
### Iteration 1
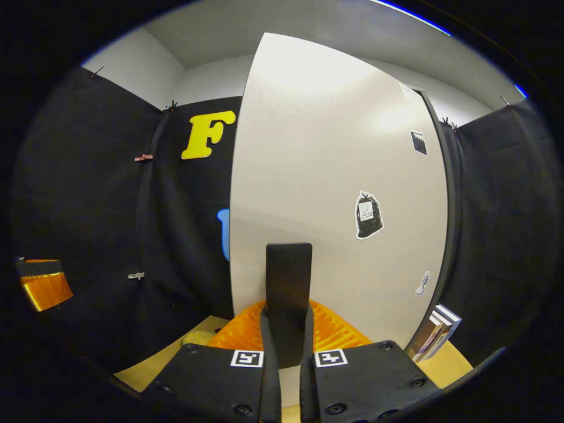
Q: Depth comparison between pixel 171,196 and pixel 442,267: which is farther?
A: pixel 171,196
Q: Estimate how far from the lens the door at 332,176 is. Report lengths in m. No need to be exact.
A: 0.15 m
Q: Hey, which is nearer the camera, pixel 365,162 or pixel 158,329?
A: pixel 365,162
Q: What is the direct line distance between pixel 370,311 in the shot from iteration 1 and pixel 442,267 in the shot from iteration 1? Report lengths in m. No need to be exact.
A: 0.17 m

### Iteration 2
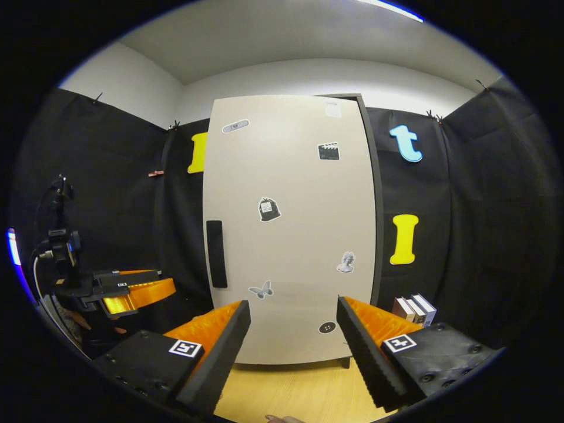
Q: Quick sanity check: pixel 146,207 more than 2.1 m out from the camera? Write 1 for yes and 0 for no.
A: 0
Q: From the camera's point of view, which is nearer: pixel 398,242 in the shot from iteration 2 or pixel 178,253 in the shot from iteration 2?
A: pixel 398,242 in the shot from iteration 2
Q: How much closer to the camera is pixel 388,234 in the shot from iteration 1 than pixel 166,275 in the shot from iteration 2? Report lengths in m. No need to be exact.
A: 0.77 m
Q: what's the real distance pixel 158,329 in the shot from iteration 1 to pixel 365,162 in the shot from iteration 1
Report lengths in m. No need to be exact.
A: 1.21 m
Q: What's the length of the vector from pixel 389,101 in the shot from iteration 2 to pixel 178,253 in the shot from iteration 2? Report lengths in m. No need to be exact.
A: 1.77 m
